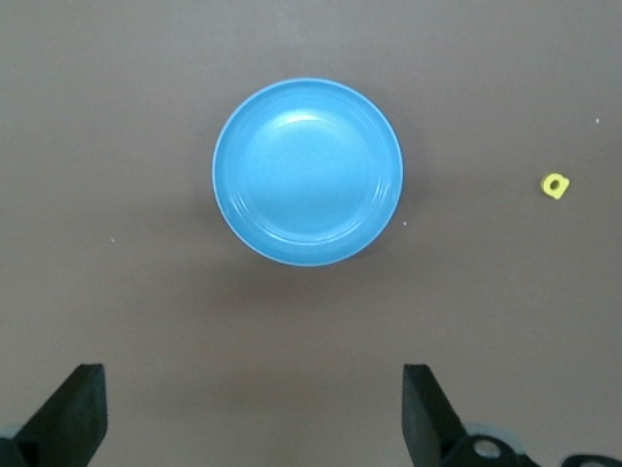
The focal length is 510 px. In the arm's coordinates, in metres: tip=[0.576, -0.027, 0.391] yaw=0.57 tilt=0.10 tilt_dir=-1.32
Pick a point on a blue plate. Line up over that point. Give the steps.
Blue plate: at (308, 172)
Where the gripper would land: (288, 175)
Offset right in the image: about 0.021 m
Offset up in the image: about 0.003 m
Image right, in the arm's axes = (cos(yaw), sin(yaw)) = (cos(0.57), sin(0.57)) = (0.842, 0.540)
Image up, in the arm's axes = (-sin(yaw), cos(yaw)) = (-0.540, 0.842)
Move = offset right * image right + offset up * image up = 0.021 * (0.842, 0.540) + 0.003 * (-0.540, 0.842) = (0.016, 0.014) m
Target = tip + move = (0.576, -0.027) + (0.016, 0.014) = (0.592, -0.013) m
Distance to move = sqrt(0.016^2 + 0.014^2) = 0.021 m
Lined up to begin with (within 0.02 m)? 0.021 >= 0.02, so no
